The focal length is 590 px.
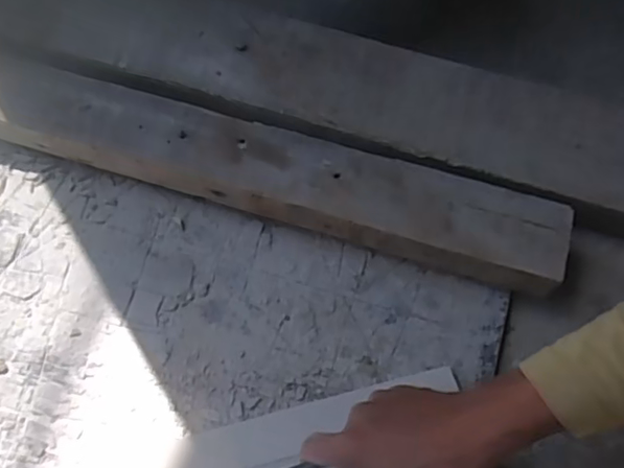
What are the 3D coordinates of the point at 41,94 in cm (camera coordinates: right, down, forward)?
(-26.9, -13.8, 57.8)

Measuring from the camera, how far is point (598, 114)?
0.599m

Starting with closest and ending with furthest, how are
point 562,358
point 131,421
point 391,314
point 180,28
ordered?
point 562,358
point 131,421
point 391,314
point 180,28

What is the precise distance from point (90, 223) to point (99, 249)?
0.033m

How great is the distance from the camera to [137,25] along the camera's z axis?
62.0 centimetres

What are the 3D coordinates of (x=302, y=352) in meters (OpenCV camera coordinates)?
(-0.009, 0.106, 0.530)

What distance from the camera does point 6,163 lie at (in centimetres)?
60.2

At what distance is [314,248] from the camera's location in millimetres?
576

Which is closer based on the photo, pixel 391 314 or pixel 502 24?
pixel 391 314

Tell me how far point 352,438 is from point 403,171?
0.844 feet

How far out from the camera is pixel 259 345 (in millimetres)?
531

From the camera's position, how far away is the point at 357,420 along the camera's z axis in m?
0.397

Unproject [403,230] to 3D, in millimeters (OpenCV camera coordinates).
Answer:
(81, -3, 525)

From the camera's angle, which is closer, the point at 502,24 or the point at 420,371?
the point at 420,371

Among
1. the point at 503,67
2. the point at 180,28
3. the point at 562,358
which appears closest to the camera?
the point at 562,358

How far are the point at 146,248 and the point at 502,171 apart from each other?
34.6 cm

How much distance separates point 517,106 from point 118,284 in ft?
1.372

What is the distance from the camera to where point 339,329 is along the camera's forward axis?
542mm

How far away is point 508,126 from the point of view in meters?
0.577

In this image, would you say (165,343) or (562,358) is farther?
(165,343)

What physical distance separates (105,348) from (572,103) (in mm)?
504

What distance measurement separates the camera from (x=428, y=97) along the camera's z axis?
0.592m

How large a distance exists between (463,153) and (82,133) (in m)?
0.364
